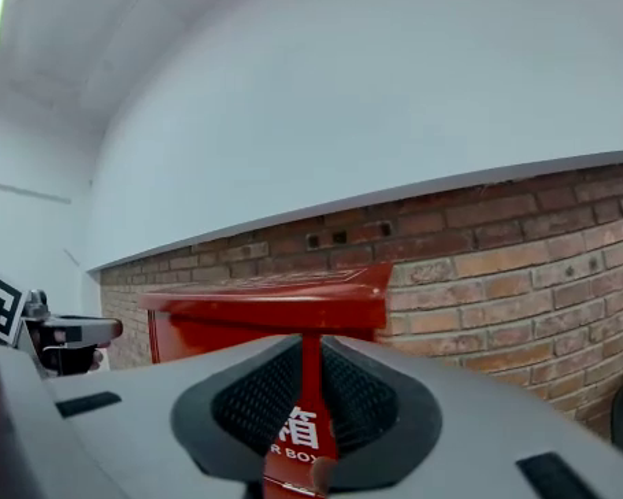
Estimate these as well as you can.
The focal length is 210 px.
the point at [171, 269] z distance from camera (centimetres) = 88
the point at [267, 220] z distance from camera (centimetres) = 47
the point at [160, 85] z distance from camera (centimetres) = 88
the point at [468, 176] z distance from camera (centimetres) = 31
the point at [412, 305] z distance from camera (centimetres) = 46
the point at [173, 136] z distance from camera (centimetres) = 71
